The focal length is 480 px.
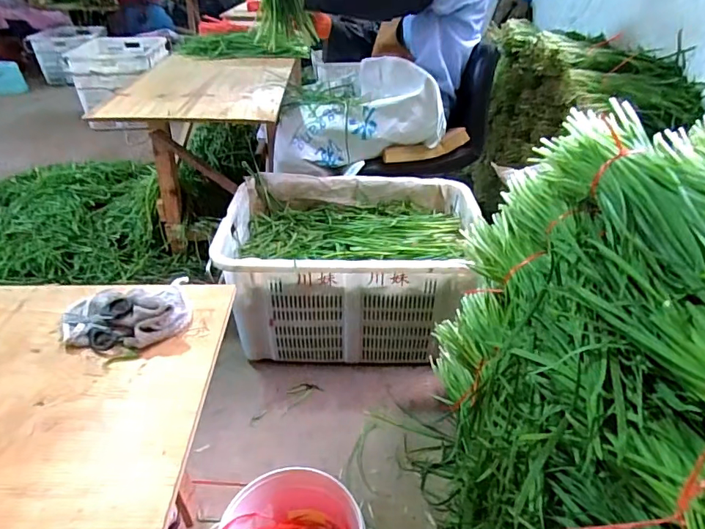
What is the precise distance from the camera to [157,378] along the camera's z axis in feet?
1.941

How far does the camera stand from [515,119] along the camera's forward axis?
1.845 meters

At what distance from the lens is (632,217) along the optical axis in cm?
56.7

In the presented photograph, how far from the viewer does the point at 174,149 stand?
1.597 m

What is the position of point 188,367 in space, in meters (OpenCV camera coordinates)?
(-0.208, 0.131, 0.605)

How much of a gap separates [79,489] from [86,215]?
1.649m

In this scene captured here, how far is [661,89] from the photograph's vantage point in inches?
58.43

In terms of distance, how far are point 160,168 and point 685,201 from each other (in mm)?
1514

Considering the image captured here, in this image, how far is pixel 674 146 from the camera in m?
0.770

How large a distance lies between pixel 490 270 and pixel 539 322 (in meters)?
0.160

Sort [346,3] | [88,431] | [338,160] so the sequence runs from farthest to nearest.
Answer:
[338,160] → [346,3] → [88,431]

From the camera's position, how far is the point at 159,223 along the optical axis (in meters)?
1.702

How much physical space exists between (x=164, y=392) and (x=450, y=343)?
0.555 m

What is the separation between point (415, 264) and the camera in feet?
3.692

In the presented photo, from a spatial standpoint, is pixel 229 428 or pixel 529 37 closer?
pixel 229 428

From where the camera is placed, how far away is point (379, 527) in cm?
96.2

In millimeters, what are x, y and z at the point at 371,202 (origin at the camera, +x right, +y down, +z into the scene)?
(60, -197, 1520)

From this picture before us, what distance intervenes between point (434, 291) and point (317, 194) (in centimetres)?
55.2

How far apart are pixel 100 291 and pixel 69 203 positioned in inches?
56.73

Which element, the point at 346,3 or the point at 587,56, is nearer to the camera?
the point at 346,3

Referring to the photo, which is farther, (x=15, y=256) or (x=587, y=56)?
(x=15, y=256)

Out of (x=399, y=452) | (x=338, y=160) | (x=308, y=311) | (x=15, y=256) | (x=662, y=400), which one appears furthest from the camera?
(x=15, y=256)

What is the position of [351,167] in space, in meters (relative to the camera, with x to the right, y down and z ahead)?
(-0.004, -0.313, 1.536)
